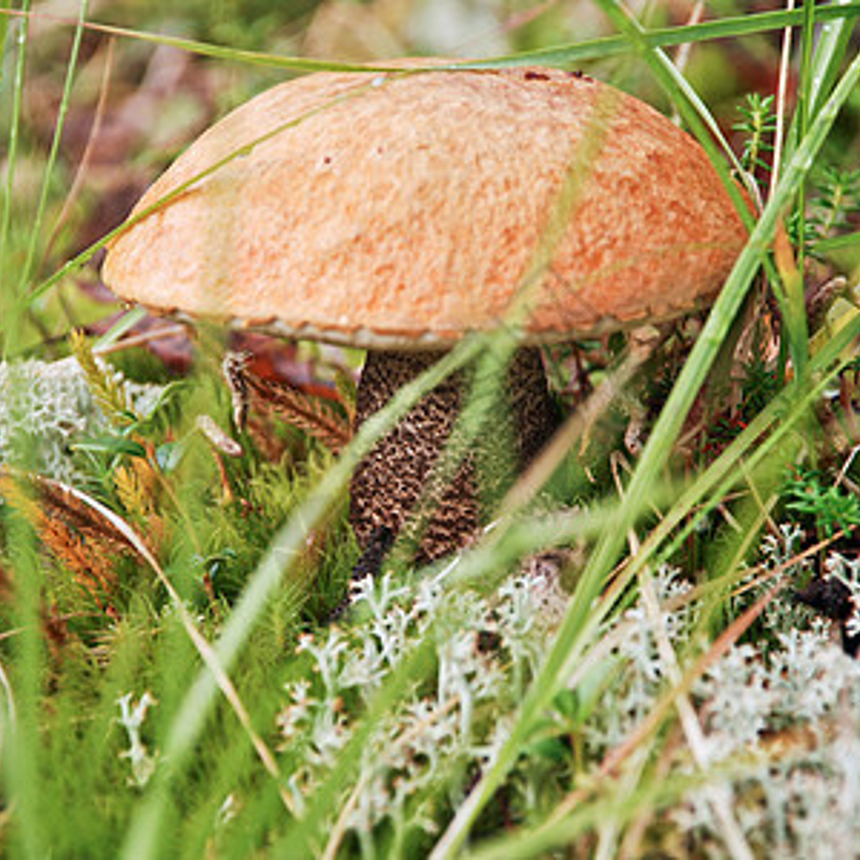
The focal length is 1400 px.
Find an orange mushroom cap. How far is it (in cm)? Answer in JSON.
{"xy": [431, 210], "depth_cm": 21.2}
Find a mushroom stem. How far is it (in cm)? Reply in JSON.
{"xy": [428, 442], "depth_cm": 26.2}
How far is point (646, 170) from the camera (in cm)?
22.2
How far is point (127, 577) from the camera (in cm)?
24.9
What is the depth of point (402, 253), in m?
0.209
